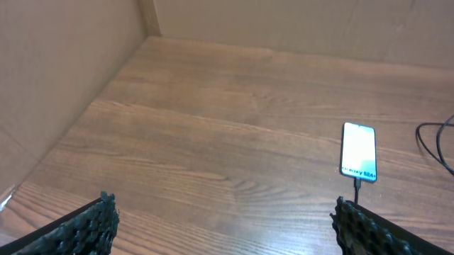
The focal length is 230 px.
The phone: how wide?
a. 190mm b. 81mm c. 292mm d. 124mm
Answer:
b.
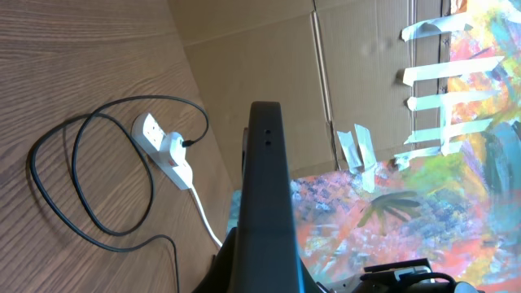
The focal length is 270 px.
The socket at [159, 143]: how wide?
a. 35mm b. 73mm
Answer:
b.
